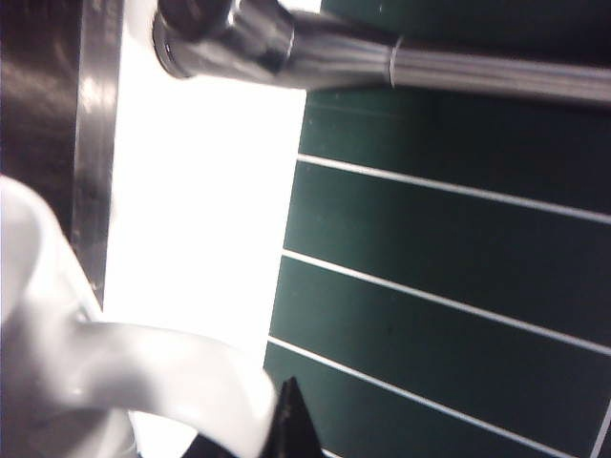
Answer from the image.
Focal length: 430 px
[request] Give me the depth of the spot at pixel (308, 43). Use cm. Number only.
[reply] 21.8
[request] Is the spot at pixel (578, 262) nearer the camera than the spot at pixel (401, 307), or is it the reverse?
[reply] spot at pixel (578, 262)
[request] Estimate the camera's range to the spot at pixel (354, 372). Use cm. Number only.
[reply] 33.6
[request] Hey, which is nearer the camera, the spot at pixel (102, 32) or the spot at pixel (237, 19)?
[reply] spot at pixel (237, 19)
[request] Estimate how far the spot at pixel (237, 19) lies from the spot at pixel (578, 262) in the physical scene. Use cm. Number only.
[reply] 23.4
